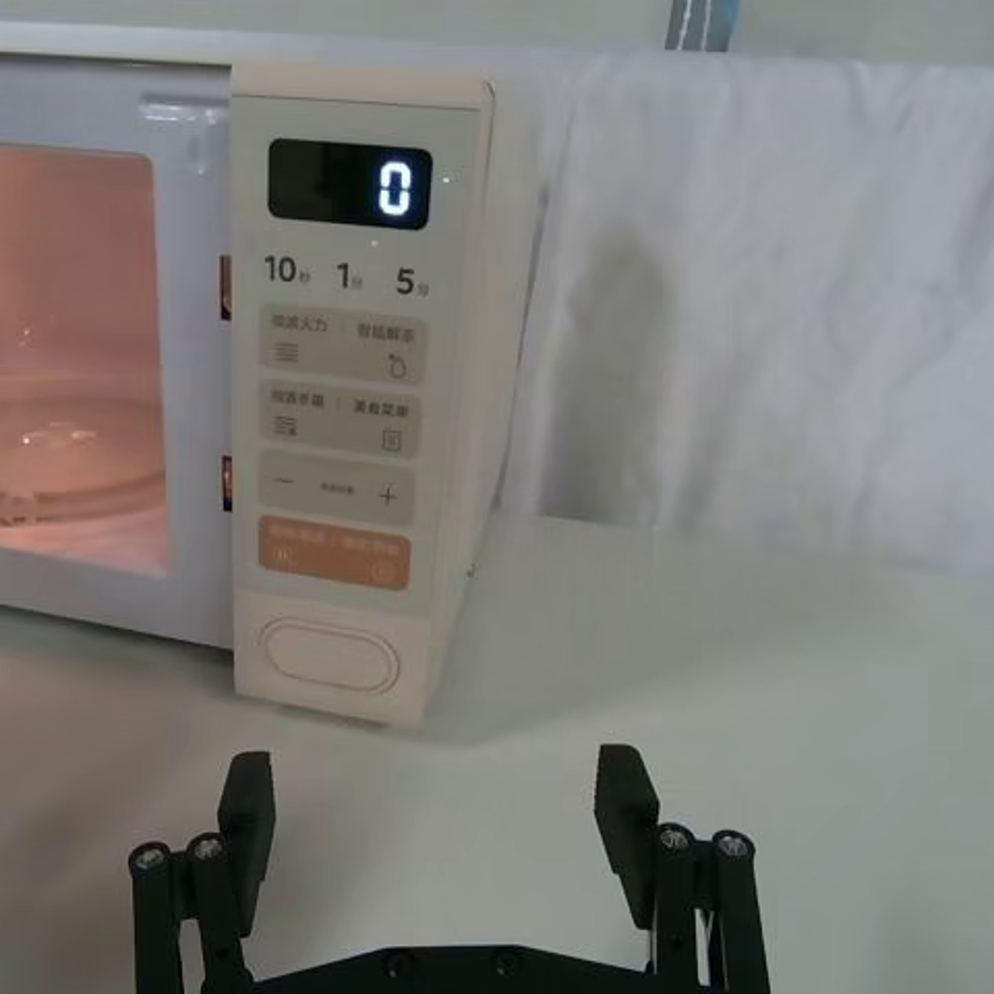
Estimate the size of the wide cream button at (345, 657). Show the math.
Actual span ≈ 5.8 cm
Endpoints: (259, 640), (398, 669)
Apparent span = √((398 − 259)² + (669 − 640)²) = 142 px
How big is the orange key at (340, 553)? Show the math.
Actual span ≈ 5.8 cm
Endpoints: (260, 541), (409, 564)
Apparent span = √((409 − 260)² + (564 − 541)²) = 151 px
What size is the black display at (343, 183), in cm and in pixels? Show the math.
Actual span ≈ 5.1 cm
Endpoints: (268, 178), (429, 190)
Apparent span = √((429 − 268)² + (190 − 178)²) = 161 px
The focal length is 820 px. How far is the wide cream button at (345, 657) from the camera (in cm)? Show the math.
Distance from the camera = focal length × actual span ÷ apparent span = 820 × 5.8 ÷ 142 = 33.5 cm
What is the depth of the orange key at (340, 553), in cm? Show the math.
Distance from the camera = focal length × actual span ÷ apparent span = 820 × 5.8 ÷ 151 = 31.5 cm
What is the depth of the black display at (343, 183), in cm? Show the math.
Distance from the camera = focal length × actual span ÷ apparent span = 820 × 5.1 ÷ 161 = 26.0 cm
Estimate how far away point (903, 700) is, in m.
0.40
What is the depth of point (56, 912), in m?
0.26
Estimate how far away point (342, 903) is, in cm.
27.1
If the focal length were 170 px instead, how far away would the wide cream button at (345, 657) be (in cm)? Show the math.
Distance from the camera = focal length × actual span ÷ apparent span = 170 × 5.8 ÷ 142 = 6.9 cm
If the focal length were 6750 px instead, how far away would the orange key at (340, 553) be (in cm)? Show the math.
Distance from the camera = focal length × actual span ÷ apparent span = 6750 × 5.8 ÷ 151 = 259.3 cm
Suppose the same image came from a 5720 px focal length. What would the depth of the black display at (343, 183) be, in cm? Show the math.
Distance from the camera = focal length × actual span ÷ apparent span = 5720 × 5.1 ÷ 161 = 181.2 cm
